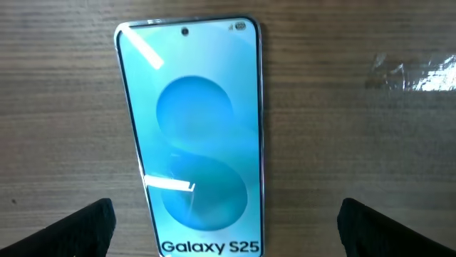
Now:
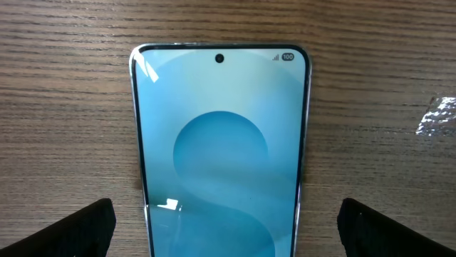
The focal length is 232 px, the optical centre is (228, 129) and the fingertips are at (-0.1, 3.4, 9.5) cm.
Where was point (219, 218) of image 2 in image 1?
[199, 167]
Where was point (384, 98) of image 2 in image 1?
[332, 57]
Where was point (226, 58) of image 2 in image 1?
[190, 31]
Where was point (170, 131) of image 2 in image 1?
[152, 95]
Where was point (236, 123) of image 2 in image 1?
[204, 86]
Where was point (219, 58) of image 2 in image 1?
[184, 32]
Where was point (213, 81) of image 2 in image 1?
[181, 51]
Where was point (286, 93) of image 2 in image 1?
[242, 57]
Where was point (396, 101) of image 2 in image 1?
[343, 60]
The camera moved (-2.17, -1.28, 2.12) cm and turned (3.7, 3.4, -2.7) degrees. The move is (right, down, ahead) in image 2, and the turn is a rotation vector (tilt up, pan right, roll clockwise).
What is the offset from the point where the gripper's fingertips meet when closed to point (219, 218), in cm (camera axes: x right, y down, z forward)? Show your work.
In image 1: (199, 167)
Lens distortion: small
With the camera's turn undone = (199, 167) rotated by (-3.7, -3.4, 2.7) degrees = (182, 181)
Shift in x = 182 − 219 = -37 px
Pixels from centre = 182 − 228 = -46 px
Depth = (focal length × move right − pixels from centre × move ahead) / shift = (232 × (-2.17) − (-46) × 2.12) / (-37) = (-503.44 − (-97.52)) / (-37) = -405.92 / (-37) = 11.0 cm
Right of the camera = (x − centre x) × depth / focal length = (219 − 228) × 11.0 / 232 = -0.4 cm
Down from the camera = (y − centre y) × depth / focal length = (218 − 129) × 11.0 / 232 = 4.2 cm
From the fingertips = (right, down, depth) − fingertips = (-0.4, 4.2, 11.0) − (-0.1, 3.4, 9.5) = (-0.3, 0.8, 1.5) cm
Between the fingers? maybe
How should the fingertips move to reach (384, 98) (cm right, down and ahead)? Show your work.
In image 1: (332, 57)
Lens distortion: small
With the camera's turn undone = (332, 57) rotated by (-3.7, -3.4, 2.7) degrees = (317, 79)
Shift in x = 317 − 384 = -67 px
Pixels from centre = 317 − 228 = 89 px
Depth = (focal length × move right − pixels from centre × move ahead) / shift = (232 × (-2.17) − 89 × 2.12) / (-67) = (-503.44 − 188.68) / (-67) = -692.12 / (-67) = 10.3 cm
Right of the camera = (x − centre x) × depth / focal length = (384 − 228) × 10.3 / 232 = 6.9 cm
Down from the camera = (y − centre y) × depth / focal length = (98 − 129) × 10.3 / 232 = -1.4 cm
From the fingertips = (right, down, depth) − fingertips = (6.9, -1.4, 10.3) − (-0.1, 3.4, 9.5) = (7.0, -4.8, 0.8) cm
Between the fingers? no
